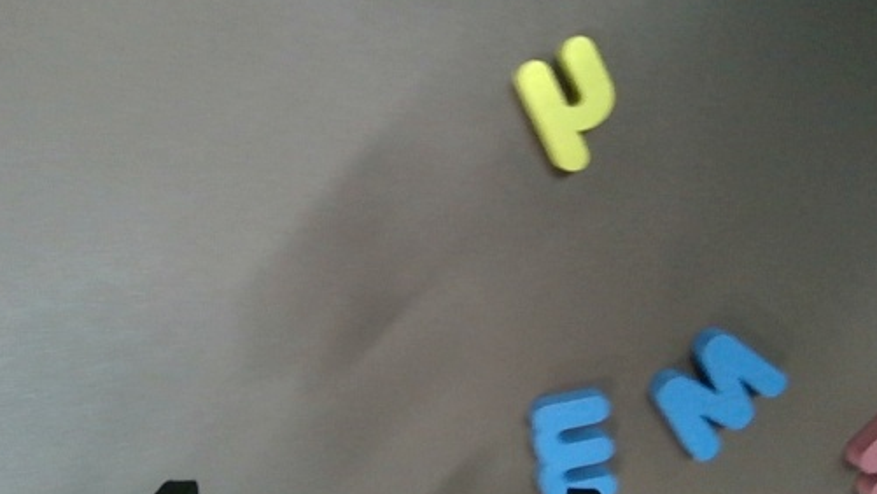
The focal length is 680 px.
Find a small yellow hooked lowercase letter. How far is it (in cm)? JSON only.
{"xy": [562, 121], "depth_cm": 19.2}
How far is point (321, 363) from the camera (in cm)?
20.7
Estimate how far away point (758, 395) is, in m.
0.223
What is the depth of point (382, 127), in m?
0.195
